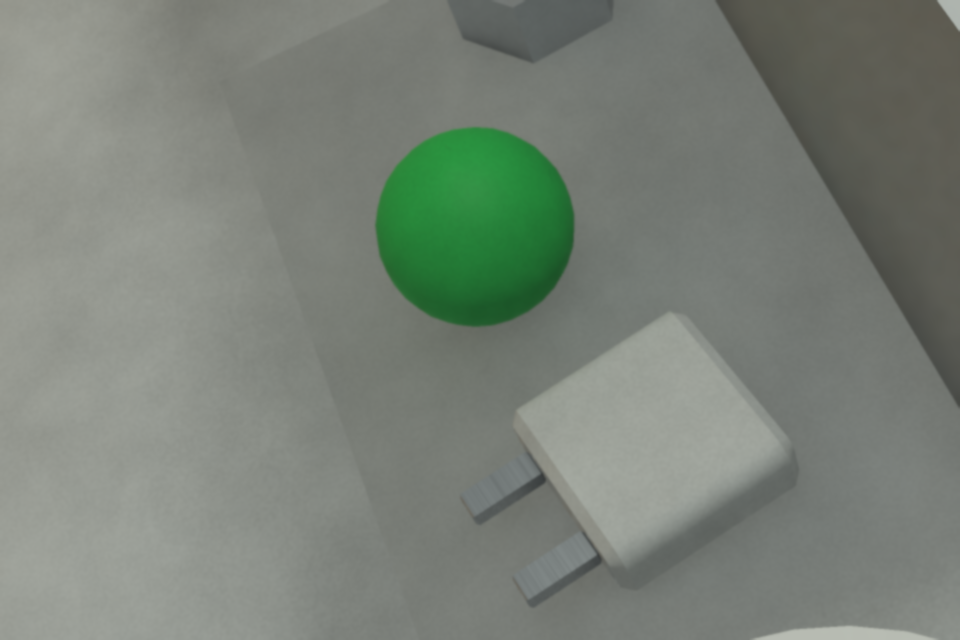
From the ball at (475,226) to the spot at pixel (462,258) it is 0.7 cm.
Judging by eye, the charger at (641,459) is 31.9 cm from the camera.
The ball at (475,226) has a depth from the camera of 33.5 cm.
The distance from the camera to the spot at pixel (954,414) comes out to 32.5 cm.
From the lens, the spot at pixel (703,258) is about 36.2 cm away.
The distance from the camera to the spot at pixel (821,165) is 35.8 cm.
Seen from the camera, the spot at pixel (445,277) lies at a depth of 33.9 cm.
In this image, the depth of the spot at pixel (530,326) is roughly 36.4 cm.
